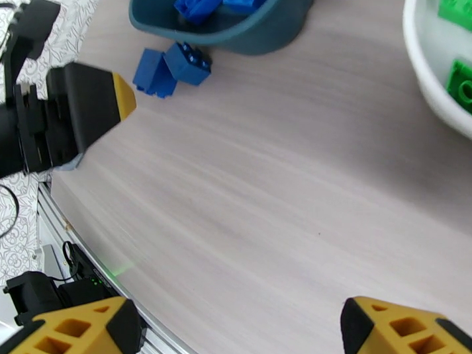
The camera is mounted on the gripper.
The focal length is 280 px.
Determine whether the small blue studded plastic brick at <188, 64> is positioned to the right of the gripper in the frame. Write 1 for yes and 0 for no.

0

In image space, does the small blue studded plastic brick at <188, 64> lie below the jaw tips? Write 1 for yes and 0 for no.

0.

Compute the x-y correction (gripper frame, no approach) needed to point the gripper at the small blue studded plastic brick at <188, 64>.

Left 1.9 in, up 2.8 in.

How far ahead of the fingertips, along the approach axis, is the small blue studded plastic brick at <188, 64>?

About 6.9 in.

